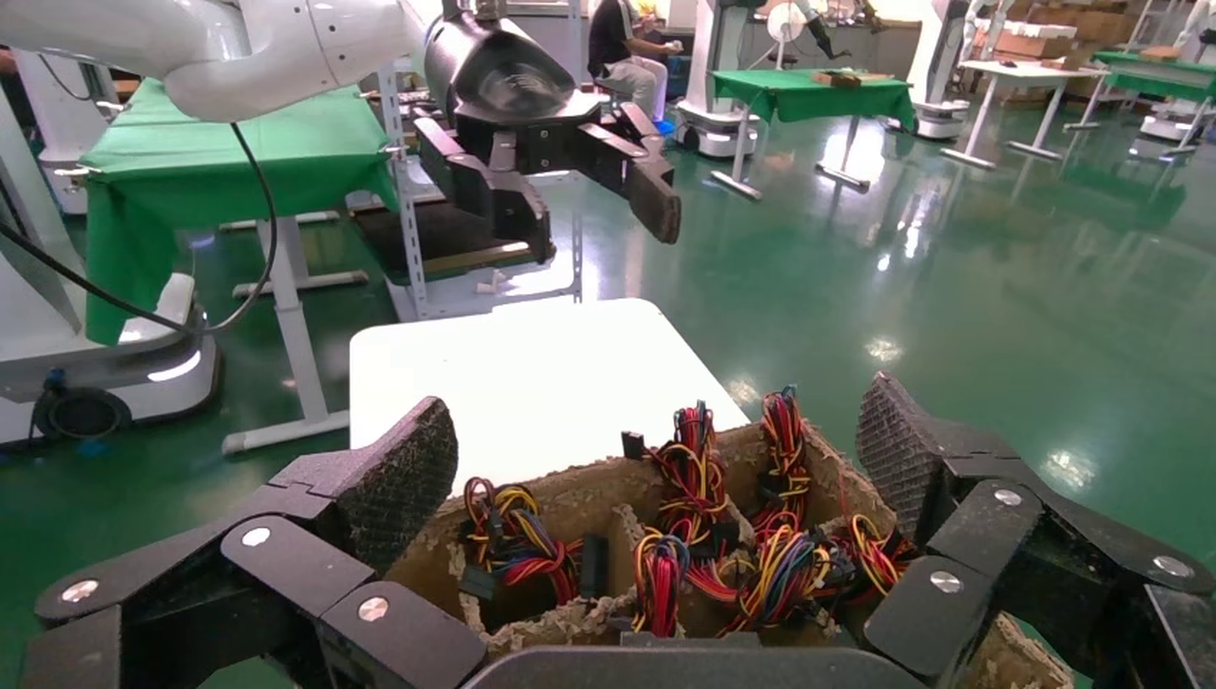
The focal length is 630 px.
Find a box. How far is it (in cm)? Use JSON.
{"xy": [585, 491], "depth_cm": 46.5}
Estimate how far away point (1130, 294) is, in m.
2.544
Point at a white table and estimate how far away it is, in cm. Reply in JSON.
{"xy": [518, 373], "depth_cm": 96.7}
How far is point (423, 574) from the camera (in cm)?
43.1
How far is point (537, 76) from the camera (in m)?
0.330
